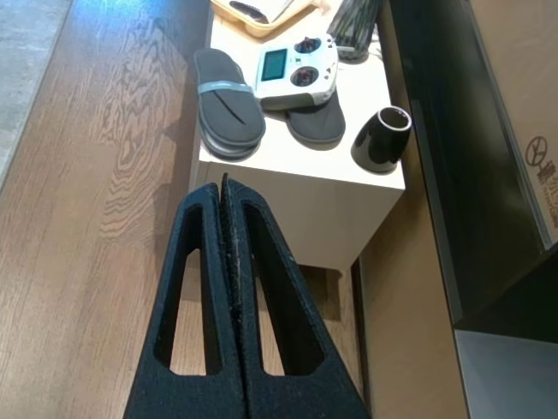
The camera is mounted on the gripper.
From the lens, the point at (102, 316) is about 117.0 centimeters away.
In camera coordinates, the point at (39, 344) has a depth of 109.5 centimeters.
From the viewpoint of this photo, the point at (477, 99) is 101.2 centimeters away.
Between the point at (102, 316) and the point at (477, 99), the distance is 85.3 centimeters.
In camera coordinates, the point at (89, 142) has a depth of 144.6 centimeters.
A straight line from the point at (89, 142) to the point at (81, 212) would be 23.7 centimeters long.
